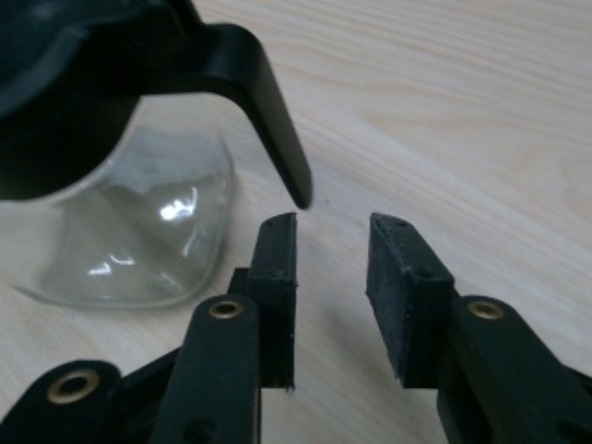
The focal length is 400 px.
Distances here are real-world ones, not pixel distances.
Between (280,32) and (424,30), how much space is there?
0.243ft

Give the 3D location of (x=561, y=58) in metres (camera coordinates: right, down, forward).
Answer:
(0.117, -0.072, 0.175)

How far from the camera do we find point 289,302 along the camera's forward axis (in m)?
0.072

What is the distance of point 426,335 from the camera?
0.074 meters

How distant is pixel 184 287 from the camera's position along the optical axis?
14.0cm

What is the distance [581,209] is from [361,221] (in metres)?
0.074

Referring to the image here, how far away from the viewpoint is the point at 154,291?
0.463 ft

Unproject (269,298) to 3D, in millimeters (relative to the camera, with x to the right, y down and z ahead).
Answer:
(-5, 14, 72)

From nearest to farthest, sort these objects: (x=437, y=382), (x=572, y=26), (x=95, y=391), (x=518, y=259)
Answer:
(x=95, y=391)
(x=437, y=382)
(x=518, y=259)
(x=572, y=26)

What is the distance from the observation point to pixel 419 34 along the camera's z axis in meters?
0.197

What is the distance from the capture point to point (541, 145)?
0.495ft

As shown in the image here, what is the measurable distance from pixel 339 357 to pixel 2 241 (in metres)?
0.143

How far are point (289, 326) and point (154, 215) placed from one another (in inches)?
4.07

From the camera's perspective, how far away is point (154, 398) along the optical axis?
0.207 ft

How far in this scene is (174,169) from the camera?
0.561ft

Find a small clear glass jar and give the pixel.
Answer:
[137, 230]

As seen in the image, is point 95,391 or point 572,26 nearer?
point 95,391

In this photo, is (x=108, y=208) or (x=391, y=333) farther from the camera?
(x=108, y=208)
